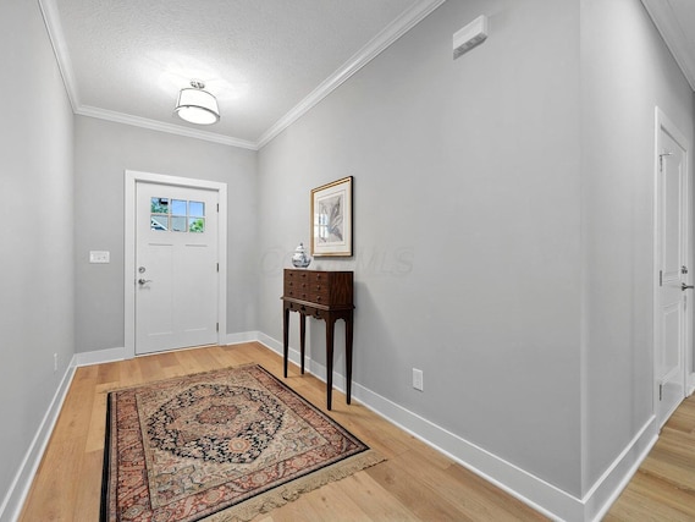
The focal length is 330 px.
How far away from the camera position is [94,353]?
3481 millimetres

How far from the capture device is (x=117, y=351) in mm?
3603

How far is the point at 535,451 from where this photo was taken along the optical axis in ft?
5.10

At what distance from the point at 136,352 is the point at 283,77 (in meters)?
3.37

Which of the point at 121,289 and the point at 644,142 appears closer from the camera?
the point at 644,142

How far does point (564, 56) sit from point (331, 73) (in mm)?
1905

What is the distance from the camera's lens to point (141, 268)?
3750mm

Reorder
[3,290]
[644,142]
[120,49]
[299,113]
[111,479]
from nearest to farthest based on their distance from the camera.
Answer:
1. [3,290]
2. [111,479]
3. [644,142]
4. [120,49]
5. [299,113]

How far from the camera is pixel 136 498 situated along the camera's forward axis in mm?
1532

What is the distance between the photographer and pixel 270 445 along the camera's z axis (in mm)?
1981

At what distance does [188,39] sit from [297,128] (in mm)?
1339

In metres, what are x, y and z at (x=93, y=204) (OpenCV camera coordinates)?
(-2.76, -0.61, 3.48)

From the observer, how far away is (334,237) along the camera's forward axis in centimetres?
292

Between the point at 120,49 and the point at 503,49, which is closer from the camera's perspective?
the point at 503,49

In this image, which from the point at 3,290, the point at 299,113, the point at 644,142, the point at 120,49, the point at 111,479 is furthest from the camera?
the point at 299,113

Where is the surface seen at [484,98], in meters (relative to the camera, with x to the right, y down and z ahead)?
(0.71, -0.85, 1.76)

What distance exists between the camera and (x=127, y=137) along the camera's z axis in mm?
3661

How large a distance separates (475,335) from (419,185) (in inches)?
38.2

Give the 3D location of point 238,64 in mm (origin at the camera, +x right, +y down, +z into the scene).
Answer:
(-895, -1611, 2674)

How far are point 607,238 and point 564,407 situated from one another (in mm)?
815

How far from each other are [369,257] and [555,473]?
63.7 inches

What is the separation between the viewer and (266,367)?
340 centimetres

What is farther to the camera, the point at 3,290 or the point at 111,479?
the point at 111,479
